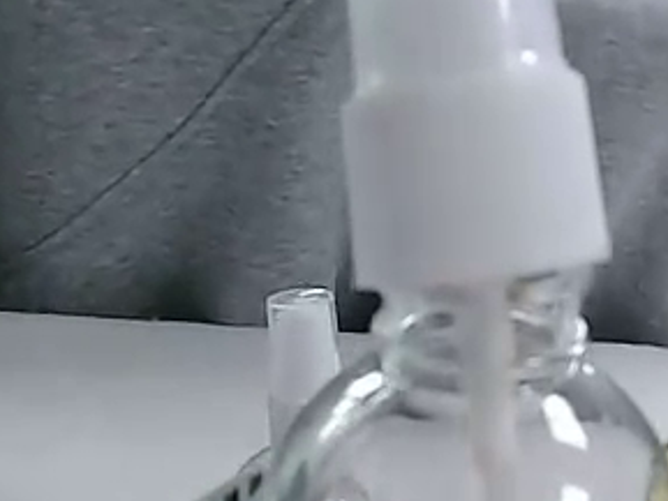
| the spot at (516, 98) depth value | 86 mm. |
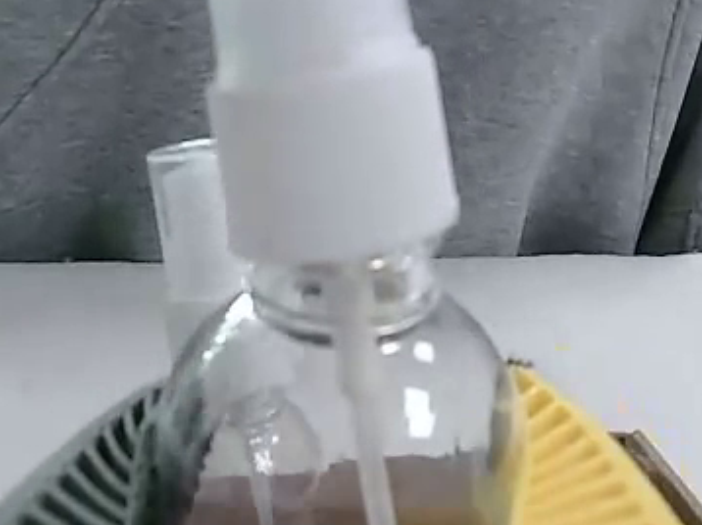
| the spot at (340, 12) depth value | 87 mm. |
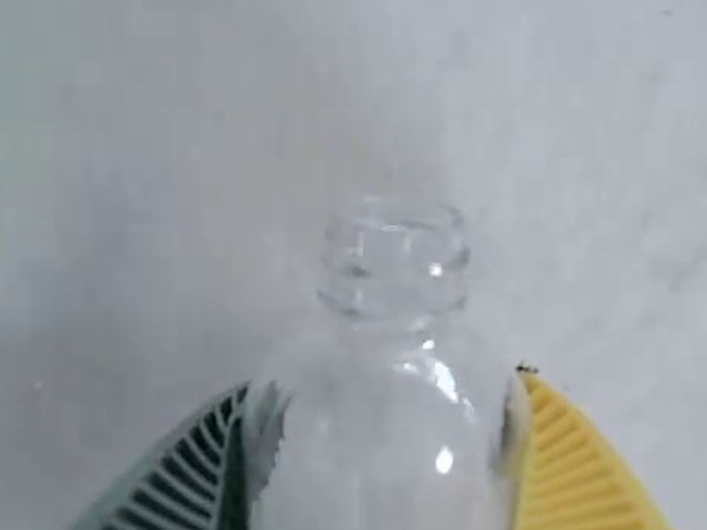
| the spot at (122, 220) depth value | 165 mm. |
